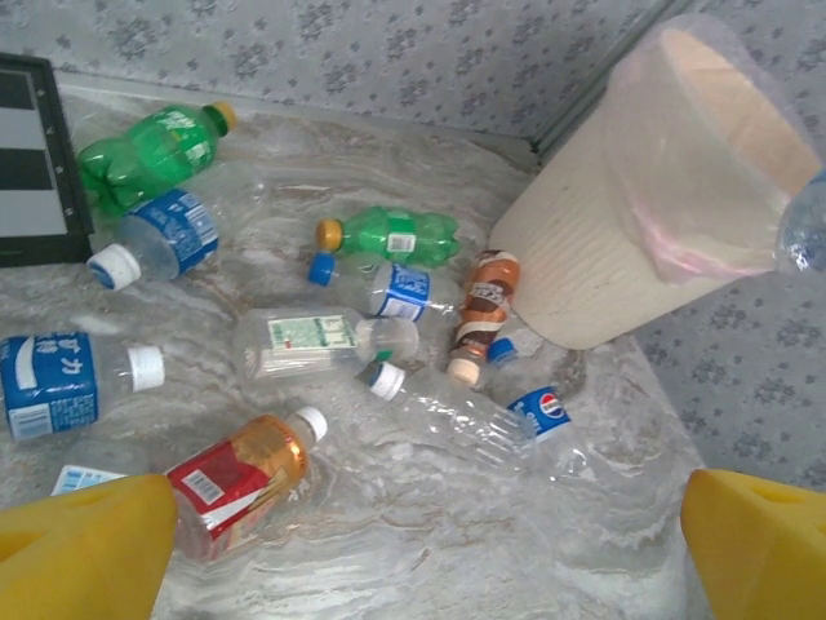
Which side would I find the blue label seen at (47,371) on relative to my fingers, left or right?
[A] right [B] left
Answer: B
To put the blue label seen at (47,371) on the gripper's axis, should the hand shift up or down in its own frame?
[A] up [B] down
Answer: B
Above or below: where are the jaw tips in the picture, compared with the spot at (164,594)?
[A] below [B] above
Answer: B
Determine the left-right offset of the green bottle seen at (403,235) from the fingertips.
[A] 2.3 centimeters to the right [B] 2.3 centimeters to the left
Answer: B
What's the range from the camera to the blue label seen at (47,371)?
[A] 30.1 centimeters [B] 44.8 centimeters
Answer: A
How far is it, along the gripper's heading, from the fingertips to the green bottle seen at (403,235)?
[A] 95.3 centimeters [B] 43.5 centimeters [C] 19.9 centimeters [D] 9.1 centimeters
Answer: B
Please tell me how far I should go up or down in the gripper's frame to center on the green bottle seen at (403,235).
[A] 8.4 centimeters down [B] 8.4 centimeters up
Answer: A
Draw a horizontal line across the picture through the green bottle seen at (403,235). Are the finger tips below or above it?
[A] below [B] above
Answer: A
